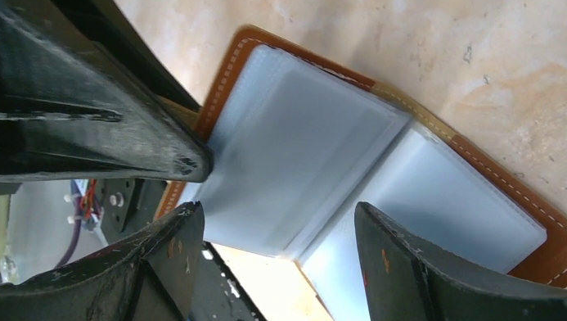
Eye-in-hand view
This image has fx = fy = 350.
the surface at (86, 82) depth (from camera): 11.0 centimetres
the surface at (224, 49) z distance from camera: 22.5 centimetres
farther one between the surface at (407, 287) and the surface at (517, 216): the surface at (517, 216)
